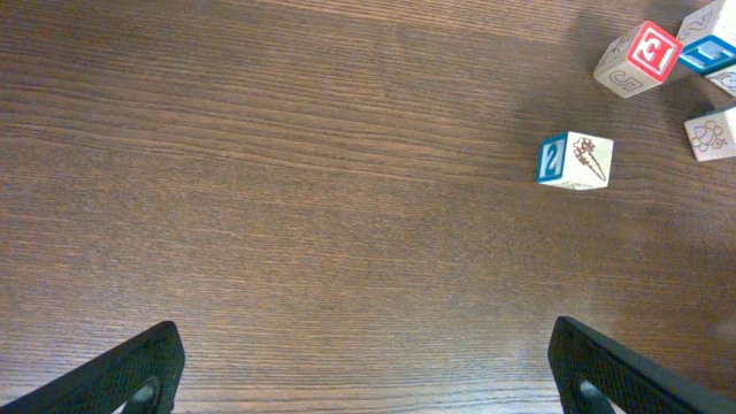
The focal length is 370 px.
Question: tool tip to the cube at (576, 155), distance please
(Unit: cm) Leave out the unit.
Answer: 19.5

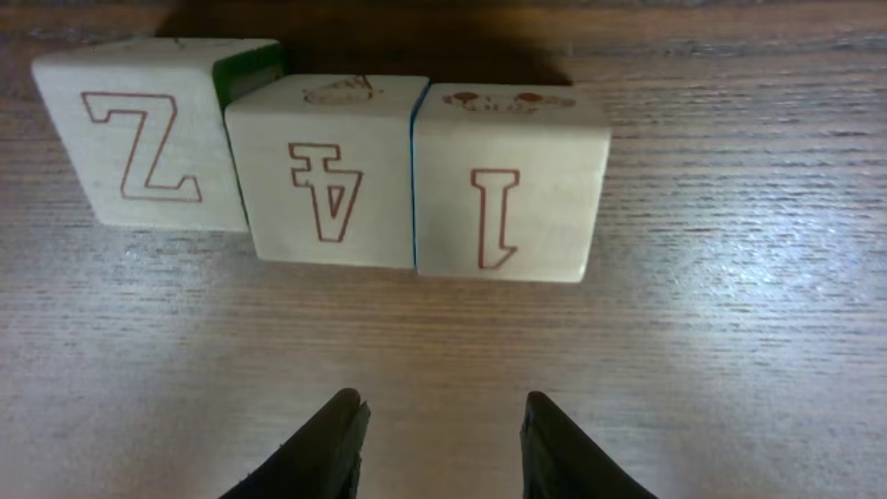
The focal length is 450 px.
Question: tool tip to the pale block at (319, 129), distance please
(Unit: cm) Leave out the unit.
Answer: 6.1

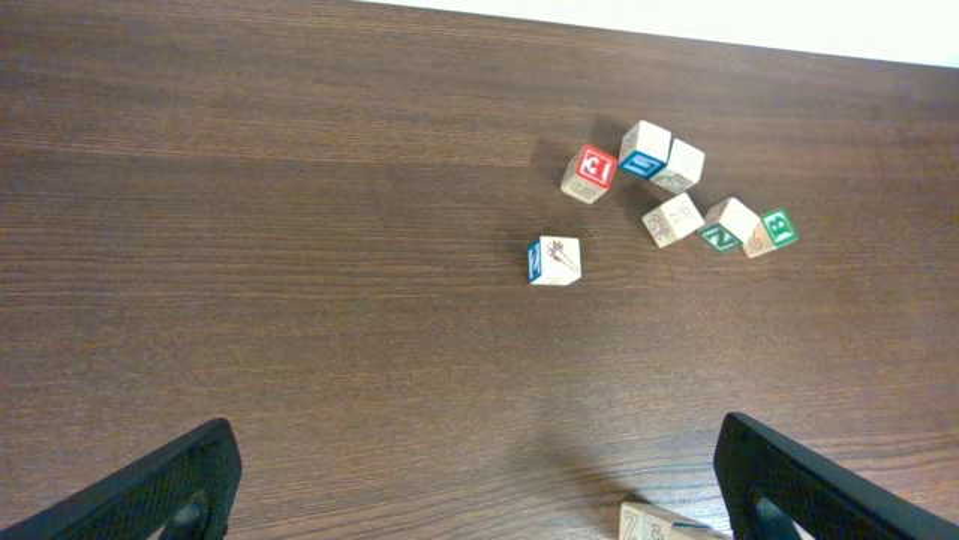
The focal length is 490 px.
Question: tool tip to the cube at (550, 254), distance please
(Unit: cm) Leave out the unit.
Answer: 26.9

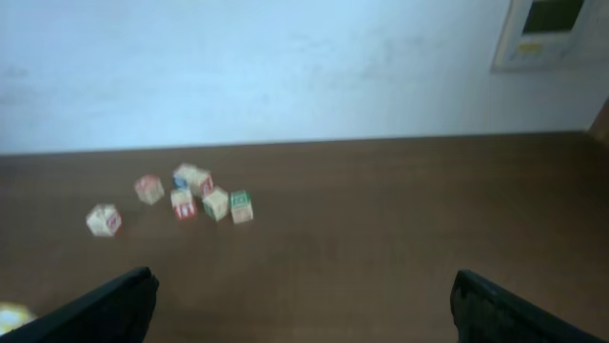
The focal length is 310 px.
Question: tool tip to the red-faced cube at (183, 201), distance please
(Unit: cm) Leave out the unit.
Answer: 41.5

